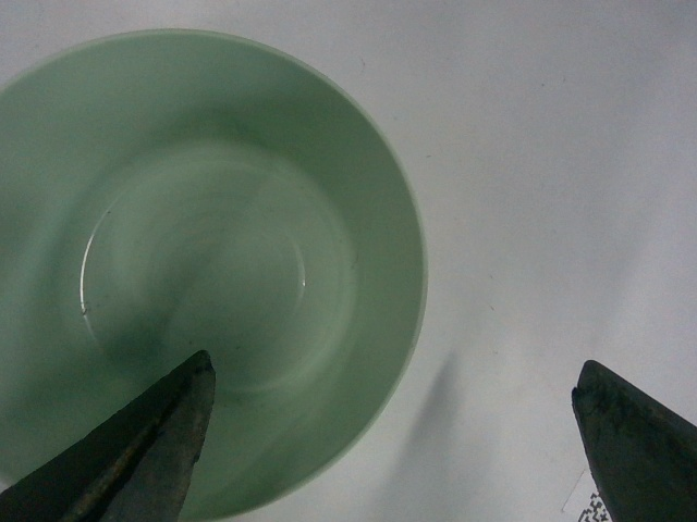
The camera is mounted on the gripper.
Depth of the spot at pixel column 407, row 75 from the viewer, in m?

Maybe 0.164 m.

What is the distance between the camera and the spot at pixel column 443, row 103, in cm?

Somewhere near 16.6 cm.

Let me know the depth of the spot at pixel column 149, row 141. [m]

Around 0.137 m.

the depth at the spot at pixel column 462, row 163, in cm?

Estimated at 16.5 cm.

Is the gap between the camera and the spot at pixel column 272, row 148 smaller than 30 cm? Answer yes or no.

Yes.

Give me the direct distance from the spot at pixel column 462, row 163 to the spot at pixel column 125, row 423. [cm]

Straight line: 13.7 cm.

